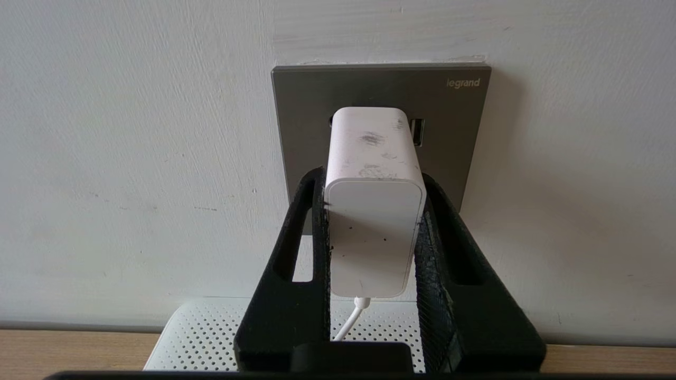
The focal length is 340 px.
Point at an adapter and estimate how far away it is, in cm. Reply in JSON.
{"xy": [373, 201], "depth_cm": 10.3}
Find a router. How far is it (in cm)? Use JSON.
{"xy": [200, 338], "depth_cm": 20.4}
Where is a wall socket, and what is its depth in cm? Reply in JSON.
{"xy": [317, 105], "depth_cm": 13.5}
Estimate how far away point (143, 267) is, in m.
0.21
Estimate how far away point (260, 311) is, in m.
0.07
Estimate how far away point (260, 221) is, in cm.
18.7
